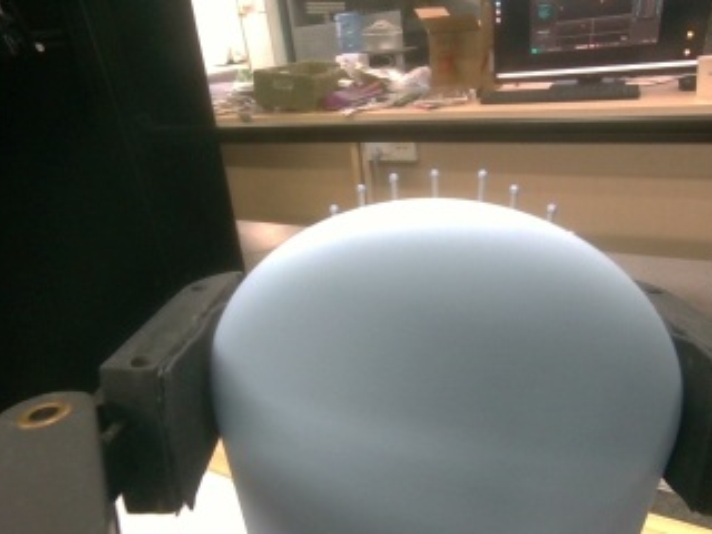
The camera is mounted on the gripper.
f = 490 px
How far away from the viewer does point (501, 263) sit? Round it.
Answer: 7 cm
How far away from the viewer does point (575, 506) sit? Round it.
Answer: 7 cm
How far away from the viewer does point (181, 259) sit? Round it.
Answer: 141 cm
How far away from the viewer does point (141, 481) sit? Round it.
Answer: 7 cm
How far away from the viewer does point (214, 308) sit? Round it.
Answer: 9 cm
